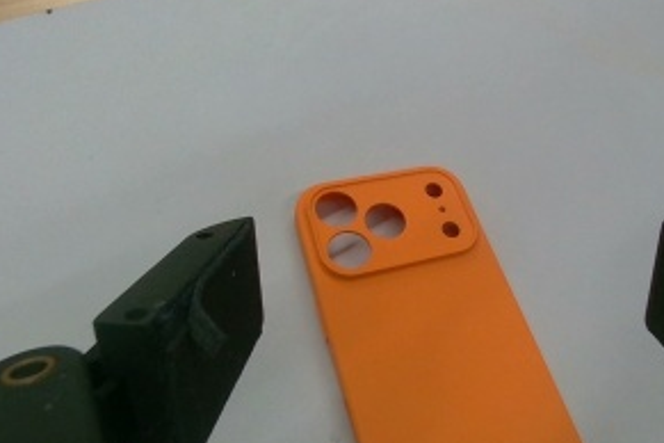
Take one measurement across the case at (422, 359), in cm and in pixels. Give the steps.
True span ≈ 7.3 cm
Edge pixels: (341, 383), (527, 329)
Apparent span = √((527 − 341)² + (383 − 329)²) = 194 px
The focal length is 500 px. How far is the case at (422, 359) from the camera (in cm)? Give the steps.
Depth = focal length × true span / apparent span = 500 × 7.3 / 194 = 18.8 cm
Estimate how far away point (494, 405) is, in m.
0.173
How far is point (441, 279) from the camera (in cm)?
19.5
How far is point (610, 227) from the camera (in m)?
0.239
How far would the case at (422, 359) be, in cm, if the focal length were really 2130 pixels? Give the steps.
Depth = focal length × true span / apparent span = 2130 × 7.3 / 194 = 80.1 cm
